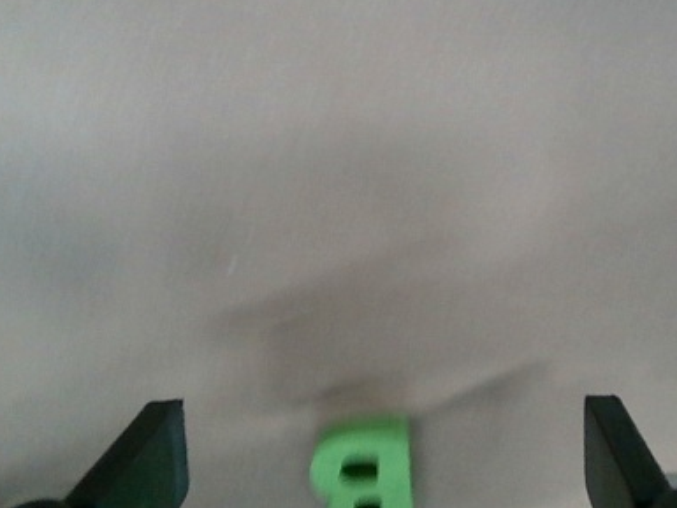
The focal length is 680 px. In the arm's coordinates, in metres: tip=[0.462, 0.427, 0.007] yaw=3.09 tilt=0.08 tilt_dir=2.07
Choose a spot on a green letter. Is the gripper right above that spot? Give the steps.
Green letter: at (361, 459)
Spot straight below the gripper: (385, 384)
Offset right in the image ≈ -0.007 m
Offset up in the image ≈ -0.017 m
Image right, in the arm's axes = (cos(yaw), sin(yaw)) = (cos(3.09), sin(3.09)) = (-0.999, 0.052)
Image up, in the arm's axes = (-sin(yaw), cos(yaw)) = (-0.052, -0.999)
Move = offset right × image right + offset up × image up = -0.007 × (-0.999, 0.052) + (-0.017) × (-0.052, -0.999) = (0.008, 0.017) m
New position = tip + move = (0.462, 0.427) + (0.008, 0.017) = (0.470, 0.444) m
Length of the move = √(0.008² + 0.017²) = 0.019 m
Lined up (within 0.02 m)? 0.019 < 0.02, so yes
